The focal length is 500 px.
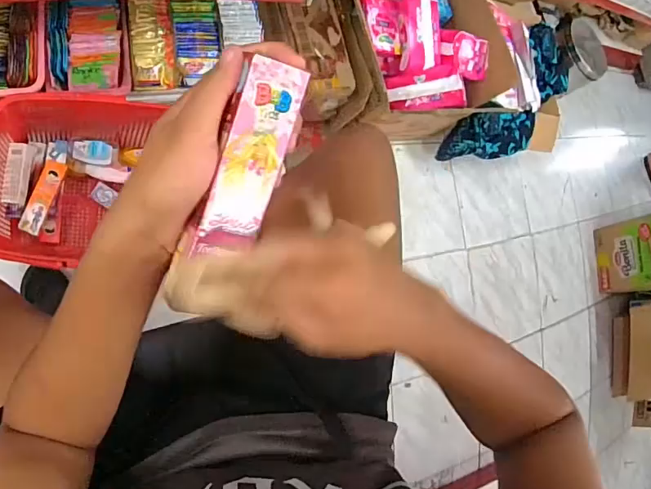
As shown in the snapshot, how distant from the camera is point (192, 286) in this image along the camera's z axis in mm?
273

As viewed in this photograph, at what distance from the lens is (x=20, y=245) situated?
0.849 metres

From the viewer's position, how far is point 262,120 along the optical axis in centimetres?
27.4

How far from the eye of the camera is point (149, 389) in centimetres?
63.5

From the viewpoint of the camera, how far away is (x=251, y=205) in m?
0.292

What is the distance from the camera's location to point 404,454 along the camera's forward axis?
4.023 ft

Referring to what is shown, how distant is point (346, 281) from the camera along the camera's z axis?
29.9 centimetres

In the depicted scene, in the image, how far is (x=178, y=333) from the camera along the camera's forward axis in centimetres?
63.5

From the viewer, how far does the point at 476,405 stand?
403 millimetres
